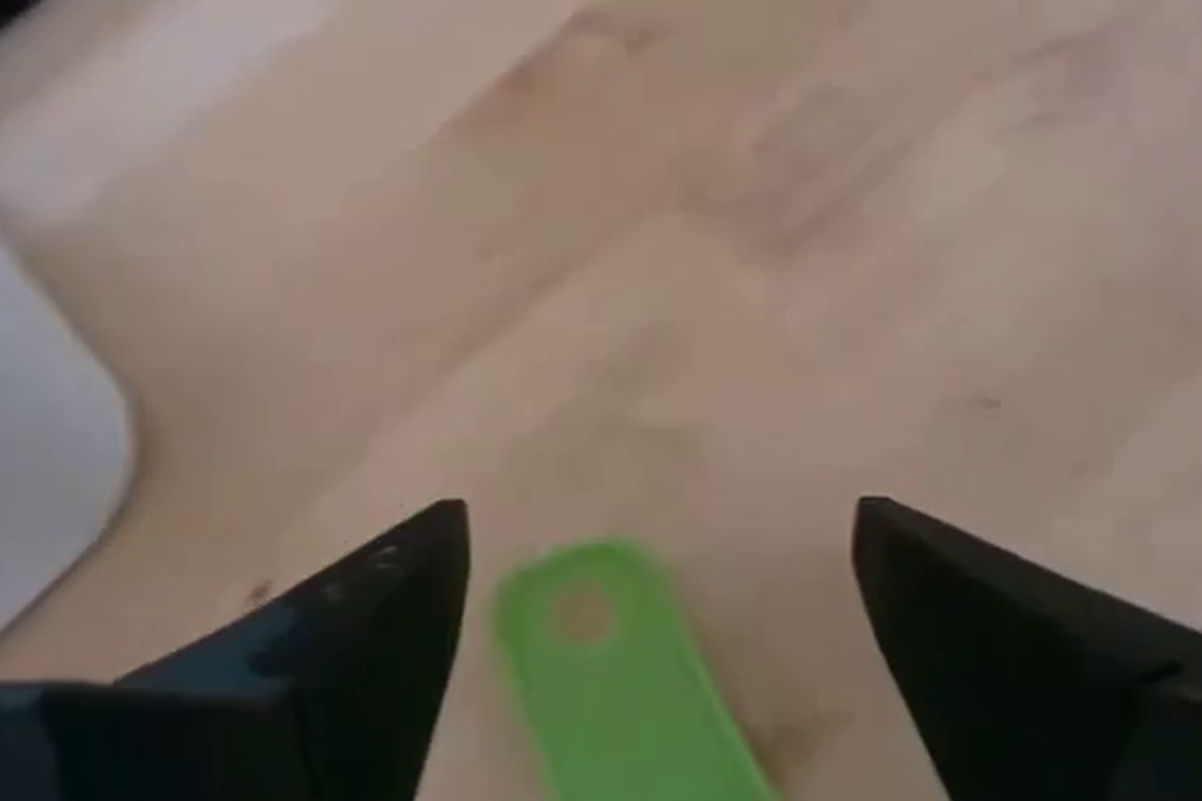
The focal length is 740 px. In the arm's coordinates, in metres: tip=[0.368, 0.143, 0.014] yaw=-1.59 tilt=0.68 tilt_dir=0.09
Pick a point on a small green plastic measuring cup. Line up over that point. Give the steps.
Small green plastic measuring cup: pixel (607, 677)
Spot straight below the gripper: (658, 558)
Error right in the image ≈ -0.009 m
Error up in the image ≈ -0.019 m
Image right, in the arm's axes = (cos(yaw), sin(yaw)) = (cos(-1.59), sin(-1.59)) = (-0.019, -1.000)
Image up, in the arm's axes = (-sin(yaw), cos(yaw)) = (1.000, -0.019)
Move = error right × image right + error up × image up = -0.009 × (-0.019, -1.000) + (-0.019) × (1.000, -0.019) = (-0.019, 0.009) m
Goal = tip + move = (0.368, 0.143) + (-0.019, 0.009) = (0.349, 0.152) m
Length of the move = √((-0.019)² + 0.009²) = 0.021 m
Lined up before the move (within 0.02 m)? 0.021 ≥ 0.02, so no
